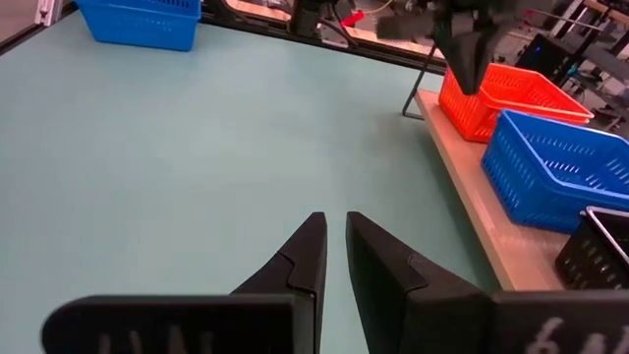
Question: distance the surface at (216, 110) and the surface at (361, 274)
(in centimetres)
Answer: 34.1

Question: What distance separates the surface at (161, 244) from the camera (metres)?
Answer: 0.249

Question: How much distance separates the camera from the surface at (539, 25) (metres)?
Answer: 3.331

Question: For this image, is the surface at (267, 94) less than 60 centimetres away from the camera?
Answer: yep

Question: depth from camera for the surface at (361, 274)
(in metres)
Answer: 0.087

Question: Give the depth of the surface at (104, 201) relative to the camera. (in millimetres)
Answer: 264

